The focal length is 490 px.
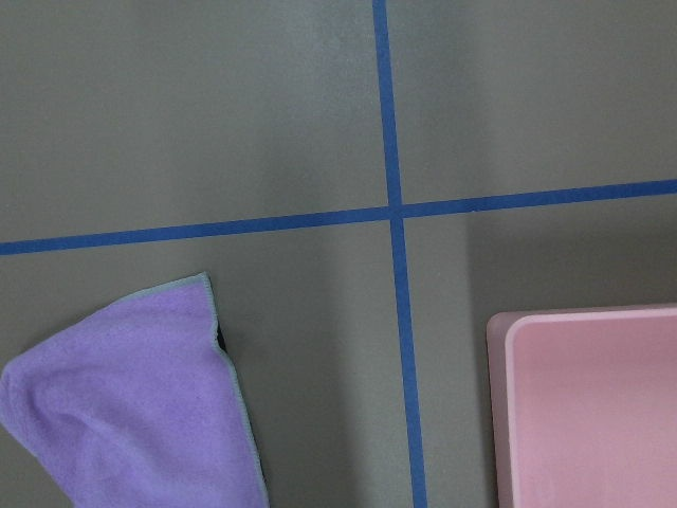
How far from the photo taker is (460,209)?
362mm

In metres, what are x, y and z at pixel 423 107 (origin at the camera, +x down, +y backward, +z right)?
(-0.109, -0.366, 0.063)

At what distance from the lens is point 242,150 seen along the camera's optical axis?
38.0 cm

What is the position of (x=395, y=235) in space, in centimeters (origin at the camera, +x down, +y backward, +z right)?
(-1.3, -36.7, 4.1)

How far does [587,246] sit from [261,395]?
265 millimetres

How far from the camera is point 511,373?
25.9 cm

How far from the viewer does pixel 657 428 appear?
1.118ft

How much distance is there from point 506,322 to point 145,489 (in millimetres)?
295

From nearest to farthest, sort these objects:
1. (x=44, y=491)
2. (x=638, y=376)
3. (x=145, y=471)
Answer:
(x=638, y=376)
(x=145, y=471)
(x=44, y=491)

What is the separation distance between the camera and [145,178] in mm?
388

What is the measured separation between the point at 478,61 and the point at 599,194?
130mm

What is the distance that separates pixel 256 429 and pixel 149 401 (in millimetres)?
86

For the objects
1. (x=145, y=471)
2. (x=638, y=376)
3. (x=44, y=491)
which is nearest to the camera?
(x=638, y=376)

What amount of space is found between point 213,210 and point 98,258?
102mm

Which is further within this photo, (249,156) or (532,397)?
(249,156)

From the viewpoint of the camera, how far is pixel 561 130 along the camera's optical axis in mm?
355

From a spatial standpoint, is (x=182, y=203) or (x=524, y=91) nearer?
(x=524, y=91)

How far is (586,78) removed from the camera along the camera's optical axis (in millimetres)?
354

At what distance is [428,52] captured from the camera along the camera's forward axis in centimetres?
36.6

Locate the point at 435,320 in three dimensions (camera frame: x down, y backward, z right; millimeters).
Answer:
(50, -362, 71)

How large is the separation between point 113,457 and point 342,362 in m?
0.190

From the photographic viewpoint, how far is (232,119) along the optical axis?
1.251ft
